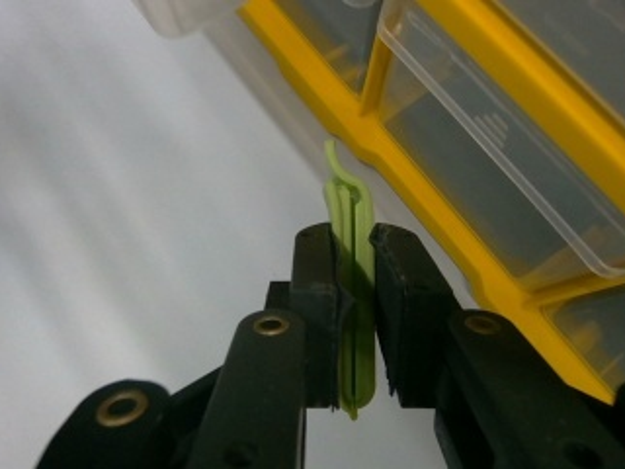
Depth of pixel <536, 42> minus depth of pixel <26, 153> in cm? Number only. -12.3
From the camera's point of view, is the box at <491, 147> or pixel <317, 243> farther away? box at <491, 147>
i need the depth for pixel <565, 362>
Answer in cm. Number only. 18.0
